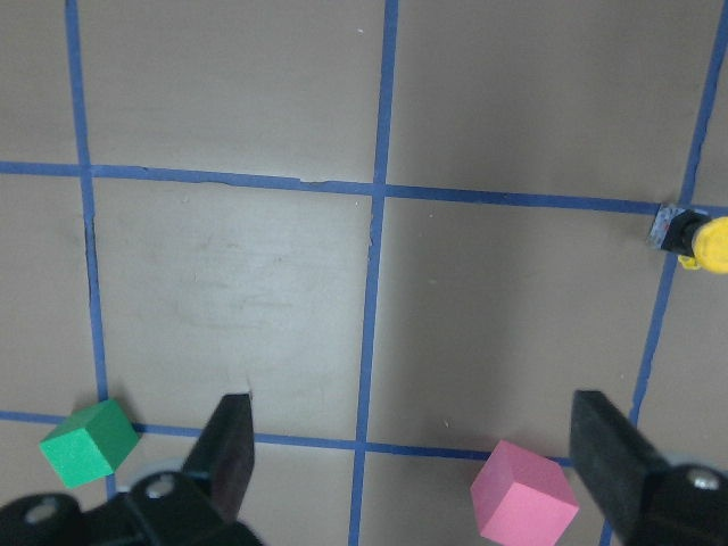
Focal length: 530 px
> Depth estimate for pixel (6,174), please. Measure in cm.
Roughly 43.4 centimetres
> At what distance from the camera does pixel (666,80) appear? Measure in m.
Roughly 0.393 metres
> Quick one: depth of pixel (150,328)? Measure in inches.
Roughly 18.4 inches
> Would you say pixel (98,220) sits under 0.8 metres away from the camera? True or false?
True
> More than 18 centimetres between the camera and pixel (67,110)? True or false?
True
